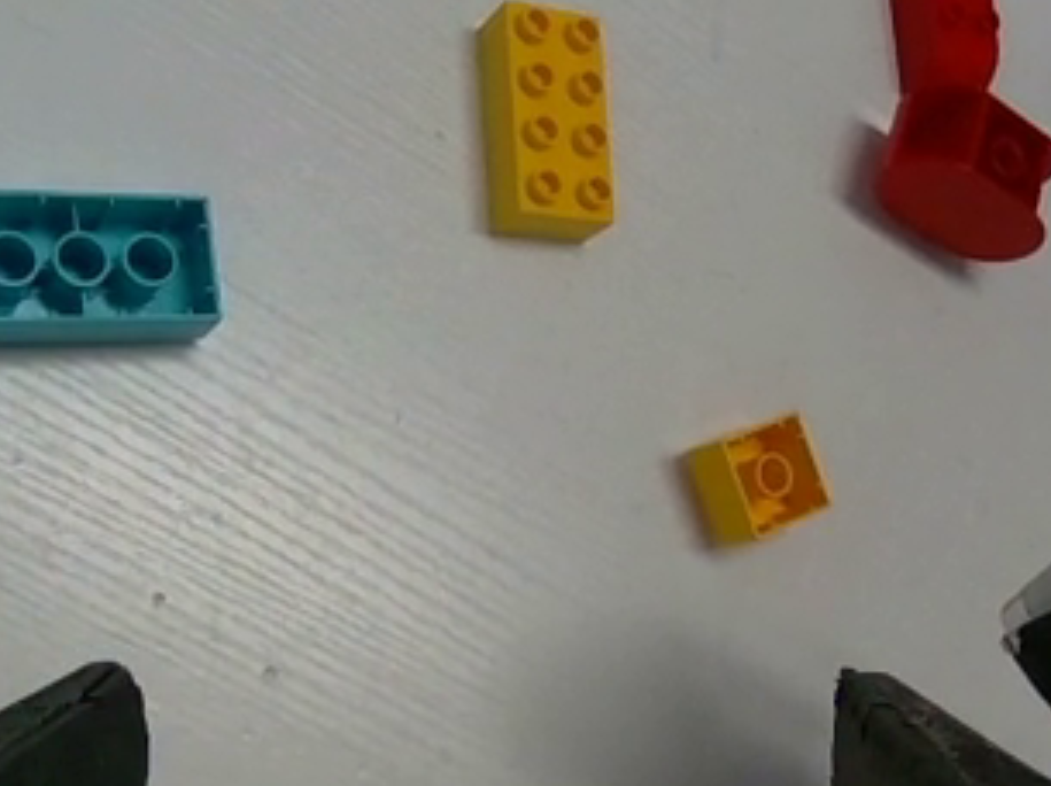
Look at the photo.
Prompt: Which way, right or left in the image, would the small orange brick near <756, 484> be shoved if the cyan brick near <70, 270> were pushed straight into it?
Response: Right

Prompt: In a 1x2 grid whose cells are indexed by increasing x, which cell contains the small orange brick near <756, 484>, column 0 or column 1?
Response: Column 1

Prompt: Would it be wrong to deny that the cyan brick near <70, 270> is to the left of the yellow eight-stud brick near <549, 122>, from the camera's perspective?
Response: Yes

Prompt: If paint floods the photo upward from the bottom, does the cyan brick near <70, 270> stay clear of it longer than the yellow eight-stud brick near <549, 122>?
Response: No

